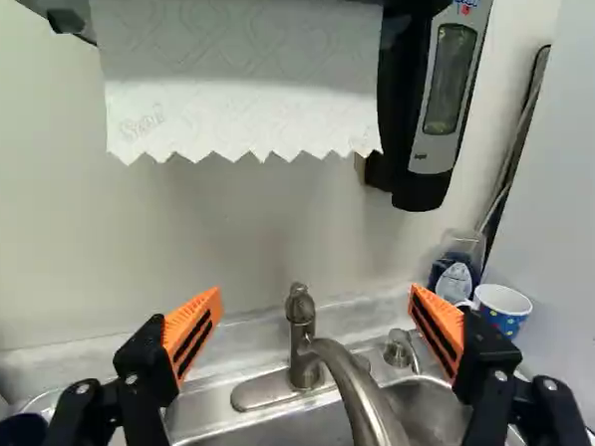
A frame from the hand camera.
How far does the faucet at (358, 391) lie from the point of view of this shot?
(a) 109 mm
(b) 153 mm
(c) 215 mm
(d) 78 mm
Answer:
(c) 215 mm
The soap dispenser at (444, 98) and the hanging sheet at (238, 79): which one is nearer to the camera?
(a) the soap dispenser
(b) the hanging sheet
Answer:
(b) the hanging sheet
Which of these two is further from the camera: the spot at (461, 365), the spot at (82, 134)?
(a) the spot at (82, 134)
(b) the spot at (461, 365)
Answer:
(a) the spot at (82, 134)
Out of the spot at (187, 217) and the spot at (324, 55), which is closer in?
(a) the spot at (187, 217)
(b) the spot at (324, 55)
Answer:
(b) the spot at (324, 55)
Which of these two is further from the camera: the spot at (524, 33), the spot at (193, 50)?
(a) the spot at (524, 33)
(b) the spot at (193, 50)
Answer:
(a) the spot at (524, 33)
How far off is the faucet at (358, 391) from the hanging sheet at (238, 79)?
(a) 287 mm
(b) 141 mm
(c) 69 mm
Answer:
(a) 287 mm
